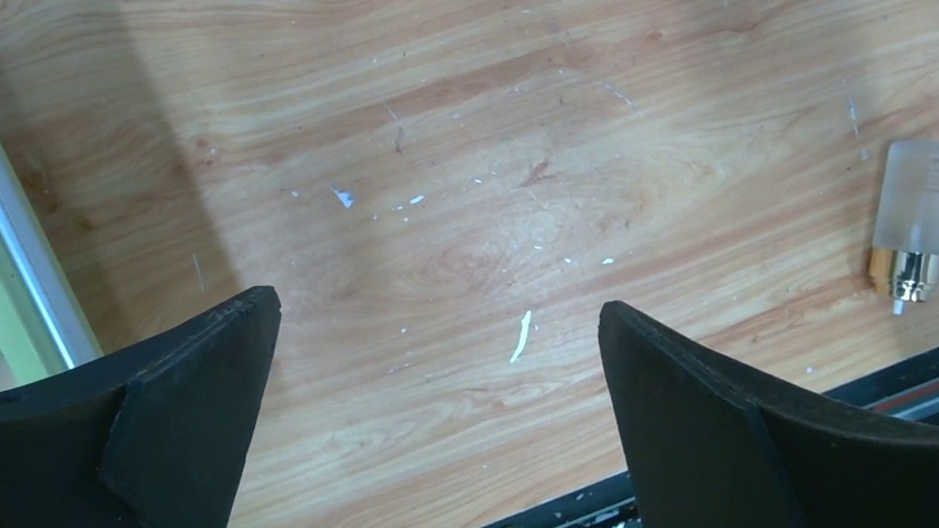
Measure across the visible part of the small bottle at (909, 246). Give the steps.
Real size ≈ 11.1 cm
Endpoints: (897, 314), (928, 142)
Apparent size = √((928 - 897)² + (314 - 142)²) = 175 px
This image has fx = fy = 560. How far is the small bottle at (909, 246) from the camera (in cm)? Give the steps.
Distance from the camera = focal length · real size / apparent size = 560 · 11.1 / 175 = 35.5 cm
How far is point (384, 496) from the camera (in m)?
0.345
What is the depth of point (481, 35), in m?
0.327
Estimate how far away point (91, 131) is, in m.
0.306
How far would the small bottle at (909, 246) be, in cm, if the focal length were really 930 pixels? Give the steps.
Distance from the camera = focal length · real size / apparent size = 930 · 11.1 / 175 = 59.0 cm
